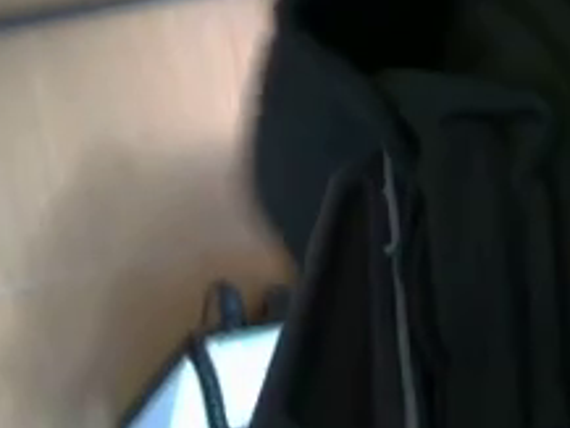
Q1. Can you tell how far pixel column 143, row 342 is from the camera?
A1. 118.0 centimetres.

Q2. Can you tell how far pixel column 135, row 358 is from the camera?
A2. 118.1 centimetres.

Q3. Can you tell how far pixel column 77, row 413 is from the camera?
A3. 117.4 centimetres.

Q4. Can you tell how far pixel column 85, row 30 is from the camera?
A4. 114.0 centimetres.

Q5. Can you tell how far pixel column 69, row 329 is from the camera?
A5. 116.6 centimetres.

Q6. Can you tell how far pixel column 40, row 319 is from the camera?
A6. 116.1 centimetres.

